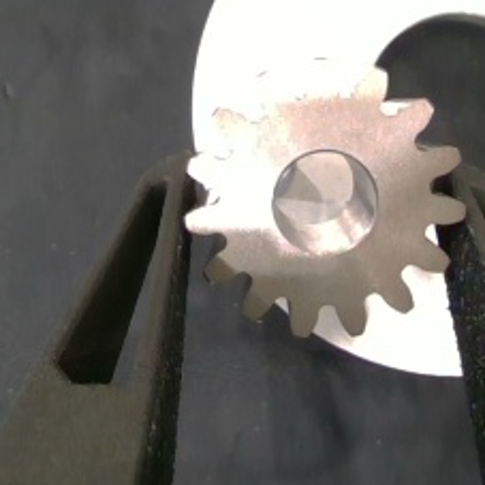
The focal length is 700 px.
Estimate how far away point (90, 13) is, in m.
0.183
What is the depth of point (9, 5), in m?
0.183
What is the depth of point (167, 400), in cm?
8.1
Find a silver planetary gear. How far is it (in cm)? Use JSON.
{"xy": [347, 246], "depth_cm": 10.5}
